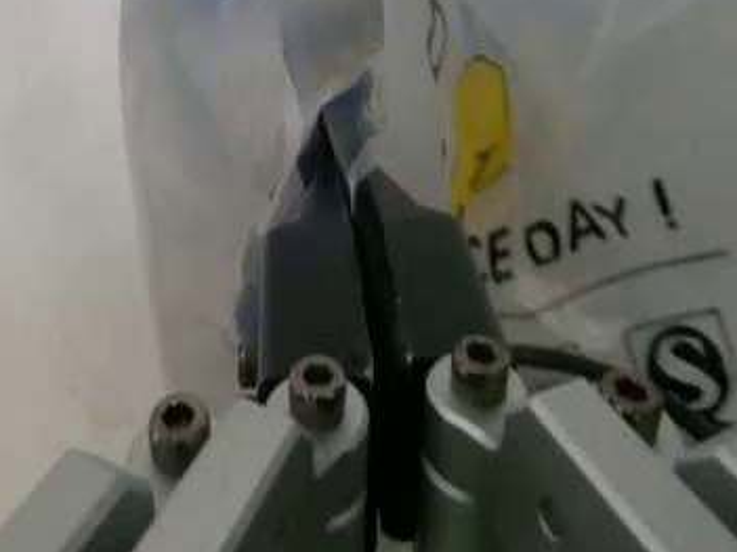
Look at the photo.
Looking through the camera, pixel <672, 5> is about 15.2 inches away.
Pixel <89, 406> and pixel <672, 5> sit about 21.0 inches from each other.
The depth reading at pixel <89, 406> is 24.7 inches.
